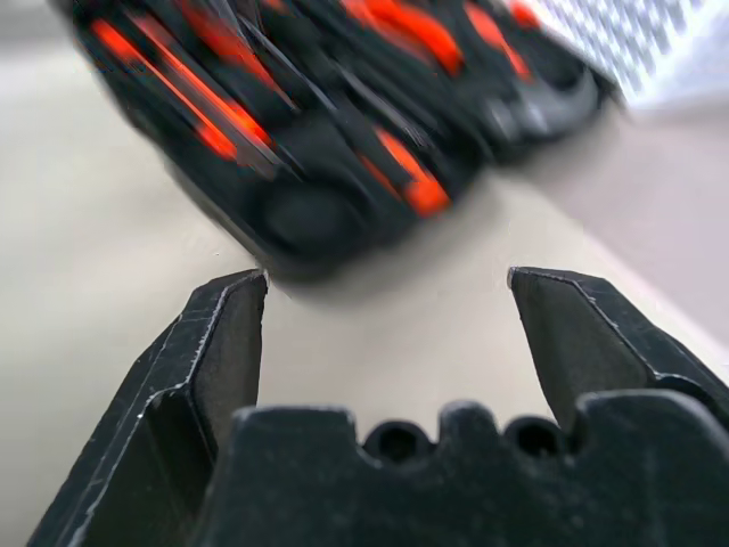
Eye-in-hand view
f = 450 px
Q1. is pixel 682,367 nearer to camera compared to pixel 402,95
Write 1 for yes and 0 for no.
A1. 1

Q2. Looking at this photo, what's the depth of pixel 458,76?
A2. around 0.292 m

Q3. Out of pixel 83,39 and pixel 609,479, which is closer in?
A3. pixel 609,479

Q4. Distance of pixel 557,213 from the lens?
A4. around 0.278 m

